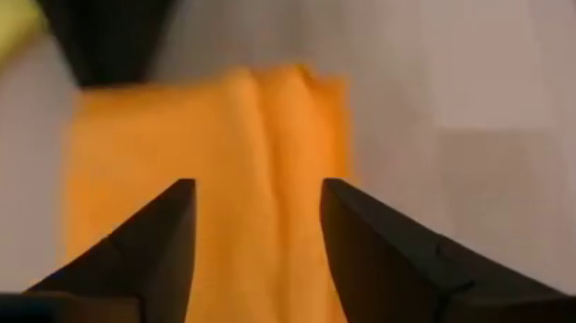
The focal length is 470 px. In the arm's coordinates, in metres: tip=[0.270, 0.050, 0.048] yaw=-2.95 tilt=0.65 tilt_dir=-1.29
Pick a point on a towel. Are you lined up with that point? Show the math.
Towel: at (213, 186)
Where the gripper would land if it went straight down: (263, 216)
Error right in the image ≈ -0.017 m
Error up in the image ≈ 0.011 m
Image right, in the arm's axes = (cos(yaw), sin(yaw)) = (cos(-2.95), sin(-2.95)) = (-0.982, -0.190)
Image up, in the arm's axes = (-sin(yaw), cos(yaw)) = (0.190, -0.982)
Move = error right * image right + error up * image up = -0.017 * (-0.982, -0.190) + 0.011 * (0.190, -0.982) = (0.019, -0.008) m
Goal = tip + move = (0.270, 0.050) + (0.019, -0.008) = (0.289, 0.042) m
Distance to move = sqrt(0.019^2 + (-0.008)^2) = 0.021 m
Lined up (within 0.02 m)? 0.021 >= 0.02, so no
